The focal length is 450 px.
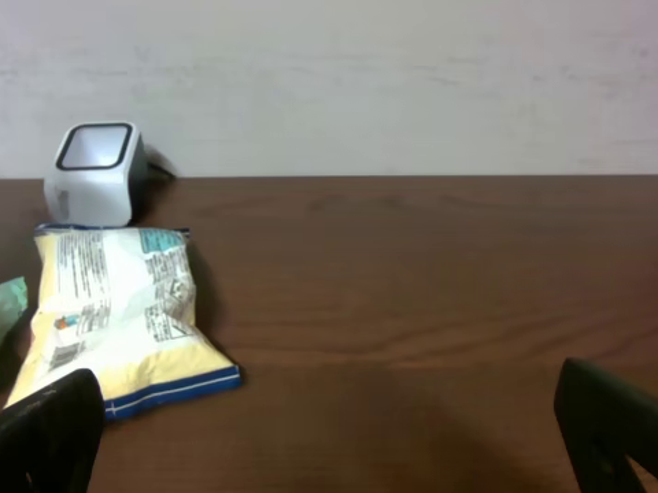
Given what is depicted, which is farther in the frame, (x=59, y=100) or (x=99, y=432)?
(x=59, y=100)

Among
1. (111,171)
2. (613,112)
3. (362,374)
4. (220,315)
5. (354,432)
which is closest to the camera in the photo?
(354,432)

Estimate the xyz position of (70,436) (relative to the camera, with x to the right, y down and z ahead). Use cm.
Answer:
(-4.7, 3.5, 8.0)

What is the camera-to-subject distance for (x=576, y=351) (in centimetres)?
33.1

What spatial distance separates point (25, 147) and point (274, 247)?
15.49 inches

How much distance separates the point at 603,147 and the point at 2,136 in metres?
0.800

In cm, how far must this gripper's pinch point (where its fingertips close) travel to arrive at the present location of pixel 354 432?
19.6

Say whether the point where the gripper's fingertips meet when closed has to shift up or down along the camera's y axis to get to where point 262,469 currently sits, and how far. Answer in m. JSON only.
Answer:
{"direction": "down", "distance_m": 0.093}

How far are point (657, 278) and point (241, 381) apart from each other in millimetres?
381

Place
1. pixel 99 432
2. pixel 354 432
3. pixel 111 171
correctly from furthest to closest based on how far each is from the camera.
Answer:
pixel 111 171
pixel 354 432
pixel 99 432

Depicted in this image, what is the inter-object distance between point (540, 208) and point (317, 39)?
0.331 metres

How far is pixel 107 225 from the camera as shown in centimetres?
47.9

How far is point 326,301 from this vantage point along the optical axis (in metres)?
0.382

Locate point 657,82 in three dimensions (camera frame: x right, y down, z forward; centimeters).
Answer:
(41.1, -20.5, 55.8)

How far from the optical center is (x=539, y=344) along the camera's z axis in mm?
337

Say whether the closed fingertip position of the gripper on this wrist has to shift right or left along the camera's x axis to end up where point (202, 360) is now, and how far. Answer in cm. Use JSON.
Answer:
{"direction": "left", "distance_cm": 8.0}

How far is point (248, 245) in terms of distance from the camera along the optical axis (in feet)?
1.507

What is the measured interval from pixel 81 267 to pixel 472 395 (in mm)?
314

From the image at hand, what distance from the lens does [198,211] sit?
1.715 feet

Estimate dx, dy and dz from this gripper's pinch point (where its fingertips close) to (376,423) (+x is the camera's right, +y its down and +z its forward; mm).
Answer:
(32, 77, 184)

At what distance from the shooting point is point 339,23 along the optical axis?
1.684 feet

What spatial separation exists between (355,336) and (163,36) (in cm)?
41.8

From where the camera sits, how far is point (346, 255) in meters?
0.443

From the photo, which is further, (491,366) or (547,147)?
(547,147)

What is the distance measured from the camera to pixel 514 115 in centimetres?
57.4

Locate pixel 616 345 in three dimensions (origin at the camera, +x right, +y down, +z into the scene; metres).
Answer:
(0.215, 0.075, 0.335)
